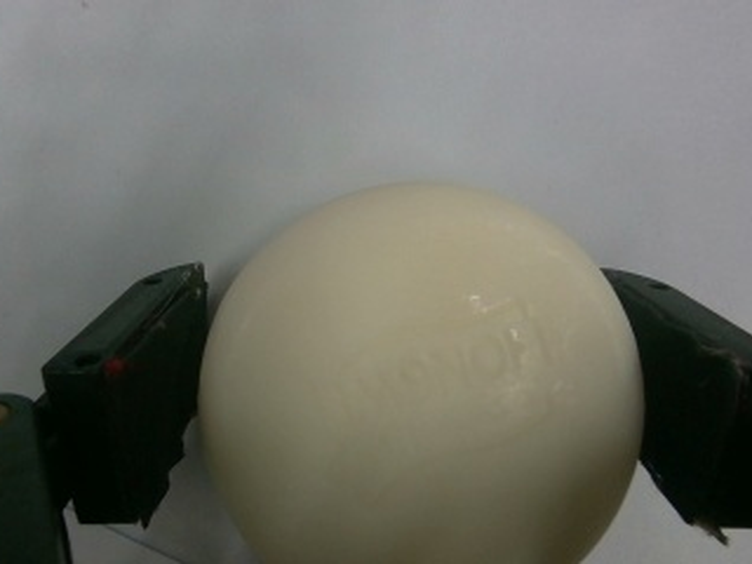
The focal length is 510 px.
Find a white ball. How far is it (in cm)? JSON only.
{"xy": [421, 405], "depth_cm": 6.6}
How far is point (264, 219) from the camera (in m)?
0.111
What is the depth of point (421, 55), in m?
0.116
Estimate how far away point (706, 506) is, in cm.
6.7
